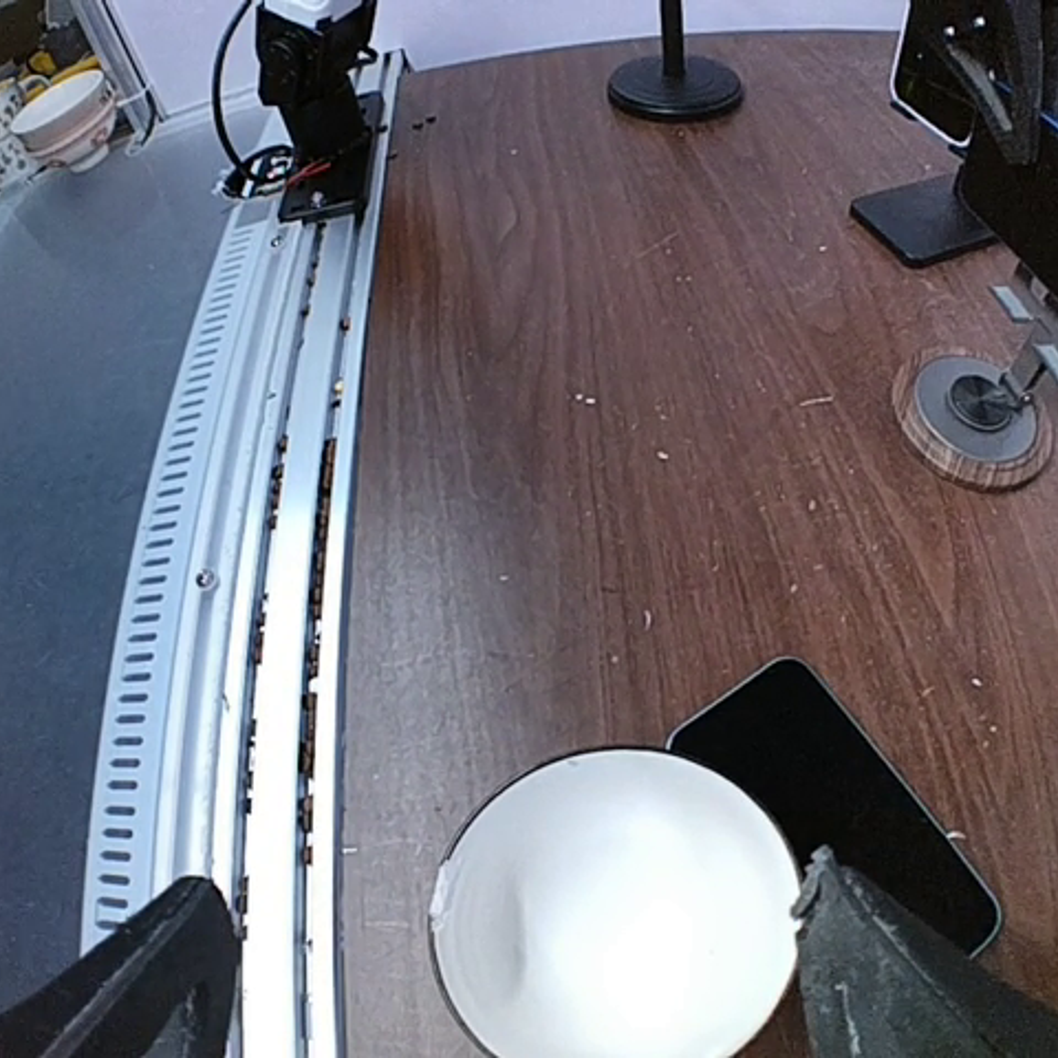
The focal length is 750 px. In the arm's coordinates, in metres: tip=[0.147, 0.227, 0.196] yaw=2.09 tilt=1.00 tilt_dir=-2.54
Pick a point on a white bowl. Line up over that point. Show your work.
White bowl: pixel (605, 904)
Spot straight below the gripper: (572, 944)
Offset right in the image: about 0.011 m
Offset up in the image: about 0.012 m
Image right, in the arm's axes = (cos(yaw), sin(yaw)) = (cos(2.09), sin(2.09)) = (-0.496, 0.868)
Image up, in the arm's axes = (-sin(yaw), cos(yaw)) = (-0.868, -0.496)
Move = offset right * image right + offset up * image up = 0.011 * (-0.496, 0.868) + 0.012 * (-0.868, -0.496) = (-0.016, 0.004) m
Goal = tip + move = (0.147, 0.227) + (-0.016, 0.004) = (0.131, 0.231) m
Length of the move = sqrt((-0.016)^2 + 0.004^2) = 0.016 m
Lined up already (within 0.02 m)? 0.016 < 0.02, so yes
